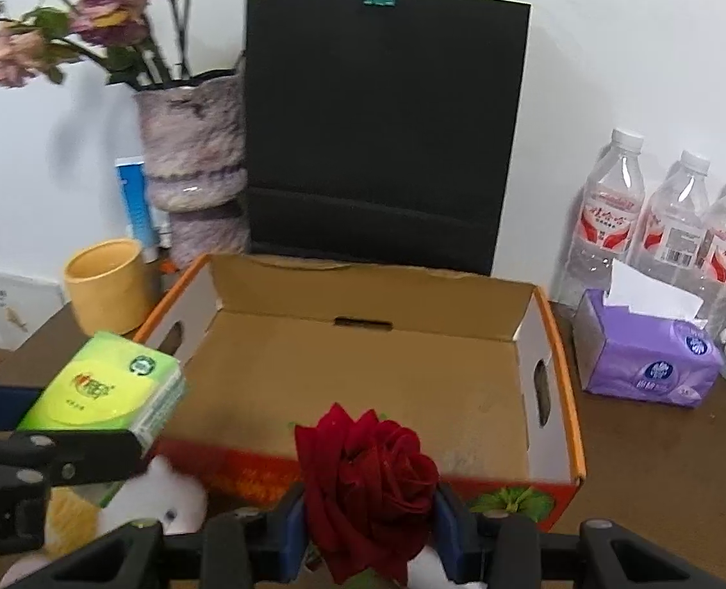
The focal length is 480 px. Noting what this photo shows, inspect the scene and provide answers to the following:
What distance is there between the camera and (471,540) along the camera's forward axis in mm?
92

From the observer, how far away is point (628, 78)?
1.305ft

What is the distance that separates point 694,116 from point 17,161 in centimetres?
107.0

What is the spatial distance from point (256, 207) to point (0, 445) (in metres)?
0.407

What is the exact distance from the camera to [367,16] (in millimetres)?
355

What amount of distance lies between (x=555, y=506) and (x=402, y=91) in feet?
1.102

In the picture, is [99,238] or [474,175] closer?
[474,175]

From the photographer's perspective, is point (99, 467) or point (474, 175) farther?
point (474, 175)

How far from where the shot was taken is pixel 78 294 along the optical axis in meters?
0.435

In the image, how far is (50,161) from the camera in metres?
0.706

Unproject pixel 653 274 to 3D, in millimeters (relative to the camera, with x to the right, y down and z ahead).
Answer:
(303, -33, 435)

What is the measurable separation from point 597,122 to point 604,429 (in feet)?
1.021

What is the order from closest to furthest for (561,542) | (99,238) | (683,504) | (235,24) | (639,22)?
(561,542)
(683,504)
(639,22)
(235,24)
(99,238)

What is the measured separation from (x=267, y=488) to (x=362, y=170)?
0.282 metres

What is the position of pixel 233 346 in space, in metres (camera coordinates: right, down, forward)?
(-0.126, 0.048, 0.451)

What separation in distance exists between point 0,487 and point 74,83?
759mm

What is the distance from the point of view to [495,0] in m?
0.313

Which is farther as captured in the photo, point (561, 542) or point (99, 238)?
point (99, 238)

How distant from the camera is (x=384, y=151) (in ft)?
1.342

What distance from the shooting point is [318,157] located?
433mm

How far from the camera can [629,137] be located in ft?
1.291

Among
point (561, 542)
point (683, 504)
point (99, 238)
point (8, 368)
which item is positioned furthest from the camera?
point (99, 238)

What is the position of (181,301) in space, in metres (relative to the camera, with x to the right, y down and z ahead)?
(-0.165, 0.003, 0.416)
